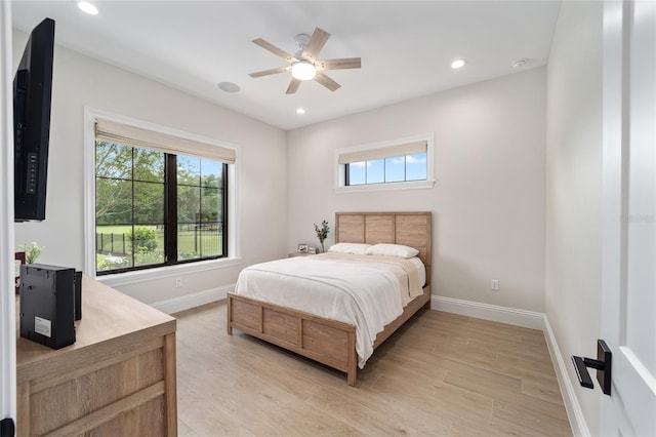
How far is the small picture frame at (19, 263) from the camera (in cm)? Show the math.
Endpoints: (17, 251), (17, 294)
Real size ≈ 25.5 cm
Size in the image = 294 - 251 = 43 px
Focal length ≈ 280 px
Distance from the camera = focal length * real size / size in the image = 280 * 25.5 / 43 = 166.0 cm
